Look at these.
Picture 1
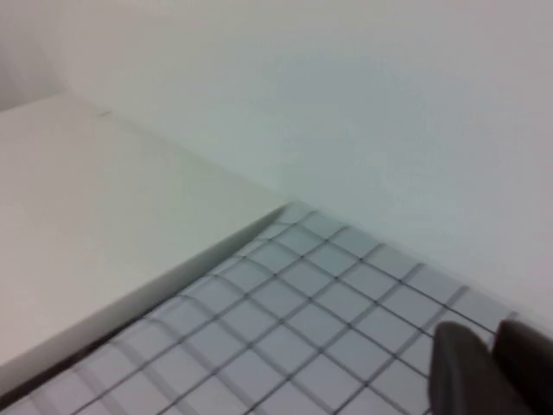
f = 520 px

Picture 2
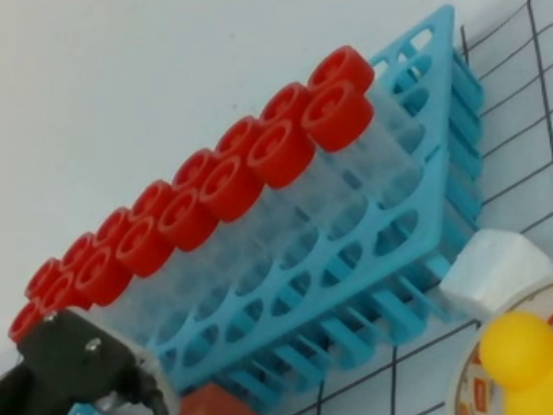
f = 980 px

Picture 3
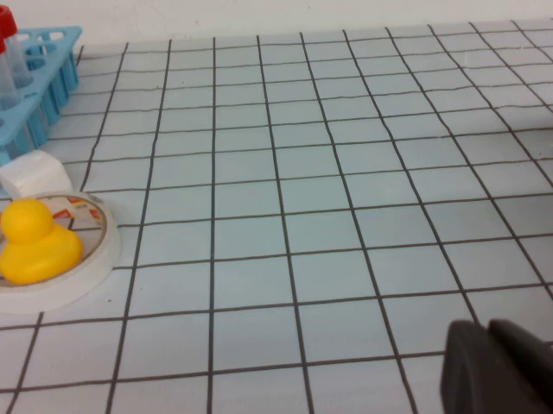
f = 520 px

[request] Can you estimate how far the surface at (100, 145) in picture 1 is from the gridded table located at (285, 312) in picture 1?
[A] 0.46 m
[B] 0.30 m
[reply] A
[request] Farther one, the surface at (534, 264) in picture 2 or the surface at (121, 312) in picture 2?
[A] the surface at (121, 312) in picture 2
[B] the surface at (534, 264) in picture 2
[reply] A
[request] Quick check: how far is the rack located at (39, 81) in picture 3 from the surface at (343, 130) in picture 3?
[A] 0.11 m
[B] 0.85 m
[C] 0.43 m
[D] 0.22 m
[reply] D
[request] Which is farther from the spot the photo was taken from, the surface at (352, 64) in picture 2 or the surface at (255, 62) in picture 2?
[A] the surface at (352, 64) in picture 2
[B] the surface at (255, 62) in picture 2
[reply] B
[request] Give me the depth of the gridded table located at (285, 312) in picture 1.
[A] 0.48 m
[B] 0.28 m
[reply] A
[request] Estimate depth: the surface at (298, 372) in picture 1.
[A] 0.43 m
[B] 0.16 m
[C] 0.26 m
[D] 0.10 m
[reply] A
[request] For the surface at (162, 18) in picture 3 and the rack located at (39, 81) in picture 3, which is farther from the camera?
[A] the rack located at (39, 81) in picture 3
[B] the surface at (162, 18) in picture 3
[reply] B
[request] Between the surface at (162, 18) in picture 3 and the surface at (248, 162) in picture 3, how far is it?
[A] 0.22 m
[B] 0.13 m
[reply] A
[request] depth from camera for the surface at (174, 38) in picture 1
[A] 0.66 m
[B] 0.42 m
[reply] A
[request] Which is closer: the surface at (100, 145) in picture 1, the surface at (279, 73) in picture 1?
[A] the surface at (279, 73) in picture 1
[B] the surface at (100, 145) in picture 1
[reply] A
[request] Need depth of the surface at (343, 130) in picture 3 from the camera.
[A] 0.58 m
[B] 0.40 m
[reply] B
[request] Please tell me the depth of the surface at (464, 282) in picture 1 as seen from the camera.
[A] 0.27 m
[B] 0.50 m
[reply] B
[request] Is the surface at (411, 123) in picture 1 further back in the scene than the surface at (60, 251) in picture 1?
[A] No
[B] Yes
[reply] A
